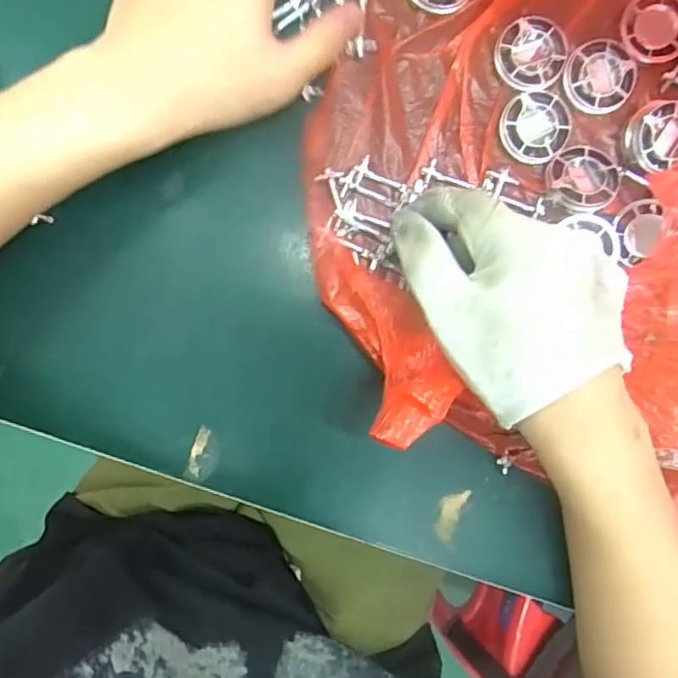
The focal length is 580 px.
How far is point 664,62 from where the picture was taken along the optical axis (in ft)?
1.06

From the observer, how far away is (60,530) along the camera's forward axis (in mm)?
450

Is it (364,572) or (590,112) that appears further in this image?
(364,572)

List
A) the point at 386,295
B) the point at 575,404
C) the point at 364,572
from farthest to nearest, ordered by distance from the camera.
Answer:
the point at 364,572 → the point at 386,295 → the point at 575,404

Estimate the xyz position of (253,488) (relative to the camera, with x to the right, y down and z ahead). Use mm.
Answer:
(-49, 86, 331)

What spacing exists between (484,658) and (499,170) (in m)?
0.65

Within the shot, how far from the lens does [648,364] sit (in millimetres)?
300

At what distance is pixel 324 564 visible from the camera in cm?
42.7

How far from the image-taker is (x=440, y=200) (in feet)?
0.93

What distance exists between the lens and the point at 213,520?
0.43 m

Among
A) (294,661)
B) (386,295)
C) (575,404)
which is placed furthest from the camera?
(294,661)

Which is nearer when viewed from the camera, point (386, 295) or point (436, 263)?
point (436, 263)

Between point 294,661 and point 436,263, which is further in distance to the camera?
point 294,661

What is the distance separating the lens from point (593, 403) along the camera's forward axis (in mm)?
256

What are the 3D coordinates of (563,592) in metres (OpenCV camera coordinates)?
(0.126, 0.143, 0.324)

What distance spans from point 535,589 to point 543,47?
0.30 meters

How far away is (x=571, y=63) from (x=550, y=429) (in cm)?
20.4

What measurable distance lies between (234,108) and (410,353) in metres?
0.15

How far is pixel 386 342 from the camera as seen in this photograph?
311 millimetres

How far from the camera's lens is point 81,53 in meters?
0.26

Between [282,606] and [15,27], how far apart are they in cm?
38.0

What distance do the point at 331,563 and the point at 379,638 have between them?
2.48 inches

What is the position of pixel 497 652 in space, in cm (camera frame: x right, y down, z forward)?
(19.3, 37.9, 69.7)
